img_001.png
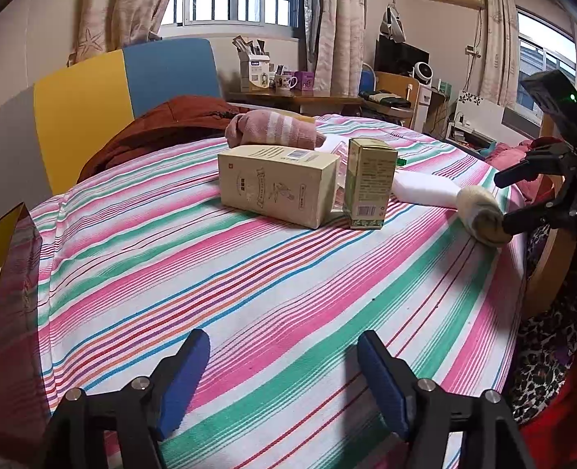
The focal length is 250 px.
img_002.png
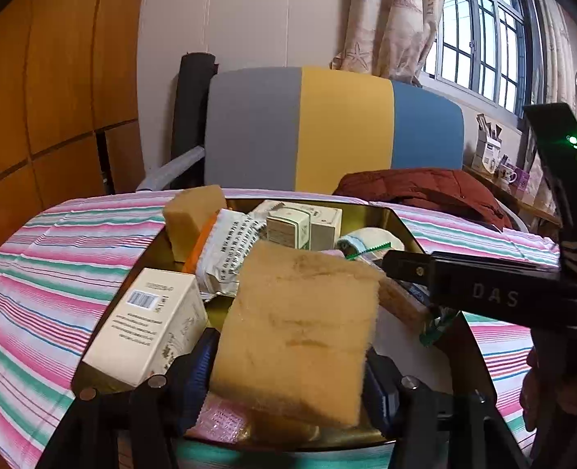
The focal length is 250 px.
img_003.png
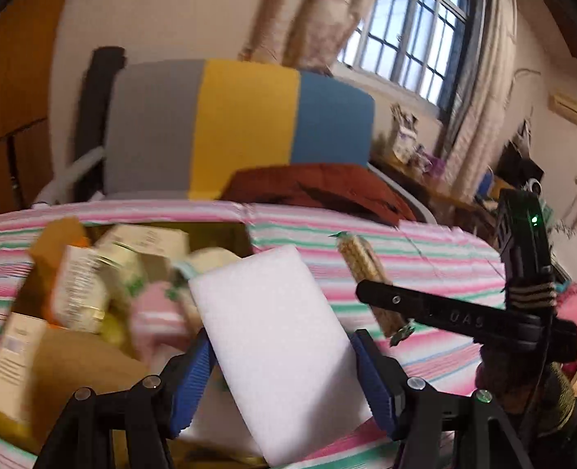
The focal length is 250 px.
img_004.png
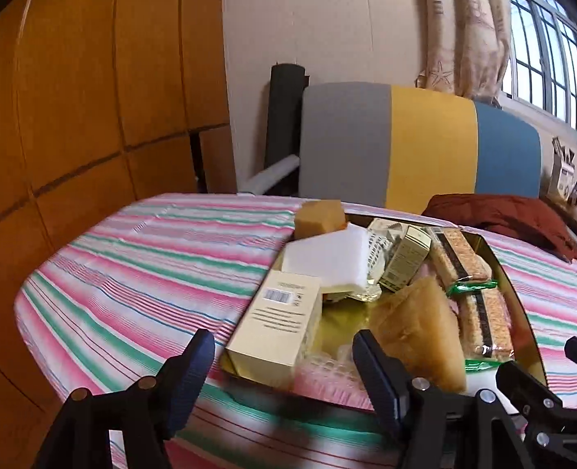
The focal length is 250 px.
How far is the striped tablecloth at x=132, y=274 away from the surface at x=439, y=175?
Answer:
About 1029mm apart.
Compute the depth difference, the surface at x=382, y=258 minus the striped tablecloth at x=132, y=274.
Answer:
Roughly -84mm.
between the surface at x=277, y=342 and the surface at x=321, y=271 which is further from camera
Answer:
The surface at x=321, y=271 sits farther back.
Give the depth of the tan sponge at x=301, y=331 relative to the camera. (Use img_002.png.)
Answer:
The depth is 94mm.
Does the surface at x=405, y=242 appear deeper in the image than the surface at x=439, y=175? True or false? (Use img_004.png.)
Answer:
false
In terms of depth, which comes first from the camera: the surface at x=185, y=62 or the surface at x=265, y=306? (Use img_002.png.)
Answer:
The surface at x=265, y=306 is closer to the camera.
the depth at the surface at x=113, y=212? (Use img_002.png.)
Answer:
412mm, roughly.
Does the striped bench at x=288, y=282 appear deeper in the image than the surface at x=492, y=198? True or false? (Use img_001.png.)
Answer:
false
